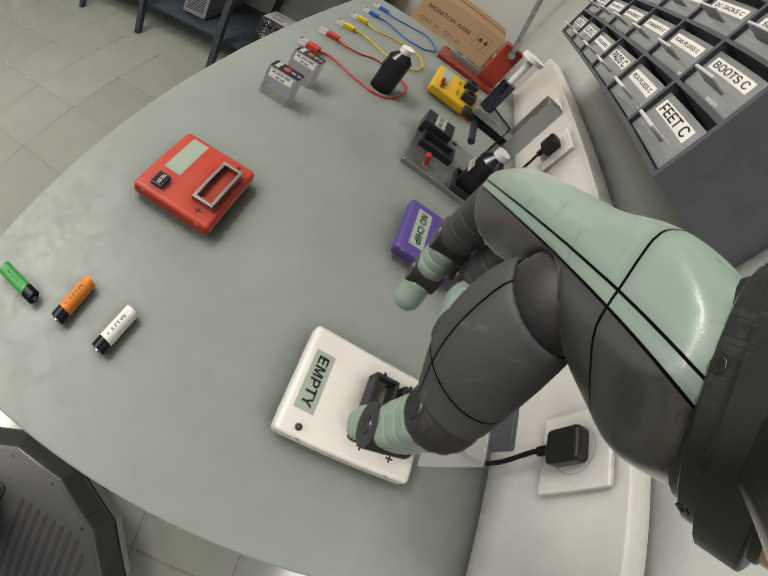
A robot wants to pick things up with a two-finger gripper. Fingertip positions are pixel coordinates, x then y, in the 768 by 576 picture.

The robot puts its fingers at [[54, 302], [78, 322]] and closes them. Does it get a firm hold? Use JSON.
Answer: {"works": true}

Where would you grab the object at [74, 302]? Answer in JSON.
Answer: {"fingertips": [[62, 291], [87, 314]]}

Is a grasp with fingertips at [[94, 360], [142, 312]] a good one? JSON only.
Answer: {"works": true}

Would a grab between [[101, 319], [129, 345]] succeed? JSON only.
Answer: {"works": true}

